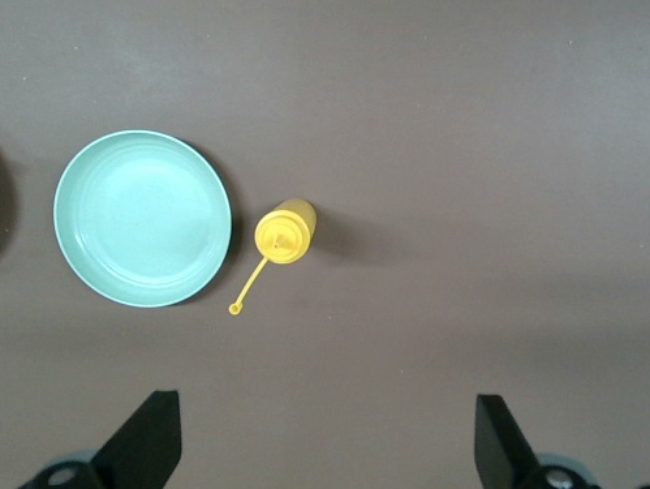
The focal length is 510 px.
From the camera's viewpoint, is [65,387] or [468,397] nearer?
[468,397]

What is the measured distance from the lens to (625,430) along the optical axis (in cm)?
59.5

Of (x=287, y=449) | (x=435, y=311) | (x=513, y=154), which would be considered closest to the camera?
(x=513, y=154)

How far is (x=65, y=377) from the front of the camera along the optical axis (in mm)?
648

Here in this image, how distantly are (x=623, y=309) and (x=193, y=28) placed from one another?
587 mm

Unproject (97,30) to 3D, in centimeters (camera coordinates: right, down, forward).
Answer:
(-25.1, -23.7, 56.5)

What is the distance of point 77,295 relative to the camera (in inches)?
24.66

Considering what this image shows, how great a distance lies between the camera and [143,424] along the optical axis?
0.437 ft

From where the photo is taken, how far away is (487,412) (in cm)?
13.3

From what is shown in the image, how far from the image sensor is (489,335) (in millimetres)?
588

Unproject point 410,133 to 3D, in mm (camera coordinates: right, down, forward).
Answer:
(96, -124, 552)

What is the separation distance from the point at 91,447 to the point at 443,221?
51.8 centimetres

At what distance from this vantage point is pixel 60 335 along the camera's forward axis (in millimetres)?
638

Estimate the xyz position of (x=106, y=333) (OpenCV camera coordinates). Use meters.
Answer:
(-0.262, 0.106, 0.632)

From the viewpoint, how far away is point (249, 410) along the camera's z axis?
2.082 feet

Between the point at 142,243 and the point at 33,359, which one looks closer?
the point at 142,243

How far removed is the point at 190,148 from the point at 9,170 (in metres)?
0.225

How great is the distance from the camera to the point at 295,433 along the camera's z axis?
63.5 centimetres

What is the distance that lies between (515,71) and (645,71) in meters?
0.144

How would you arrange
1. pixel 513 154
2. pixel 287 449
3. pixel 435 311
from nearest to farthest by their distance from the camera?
1. pixel 513 154
2. pixel 435 311
3. pixel 287 449

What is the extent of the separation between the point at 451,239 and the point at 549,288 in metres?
0.130

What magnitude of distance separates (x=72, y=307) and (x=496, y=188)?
1.706ft

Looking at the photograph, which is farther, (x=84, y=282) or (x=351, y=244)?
(x=84, y=282)
